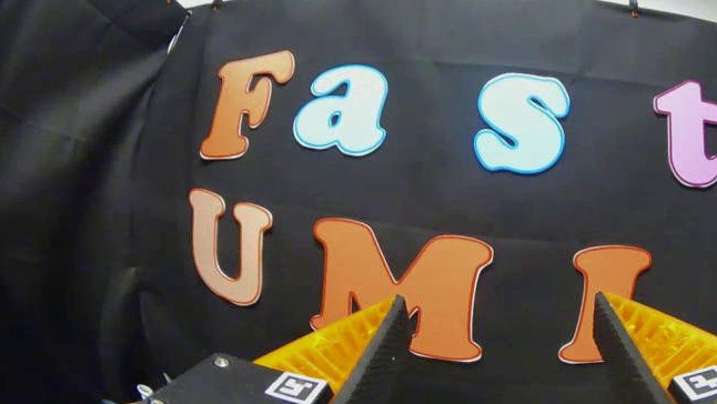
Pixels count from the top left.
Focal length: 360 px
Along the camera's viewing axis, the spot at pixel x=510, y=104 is 64.4 centimeters out.
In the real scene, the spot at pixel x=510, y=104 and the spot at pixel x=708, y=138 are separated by 46.1 centimeters, point to point.
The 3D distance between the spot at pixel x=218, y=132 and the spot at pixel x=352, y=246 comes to 49.1 centimeters.
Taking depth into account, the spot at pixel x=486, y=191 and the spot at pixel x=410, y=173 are 15.1 centimeters apart.
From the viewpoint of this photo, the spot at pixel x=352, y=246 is 70.7 centimeters away.
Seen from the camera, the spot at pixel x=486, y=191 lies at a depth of 63.5 centimeters.
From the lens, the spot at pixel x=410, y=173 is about 69.2 centimeters away.
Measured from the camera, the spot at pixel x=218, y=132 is 88.7 centimeters away.
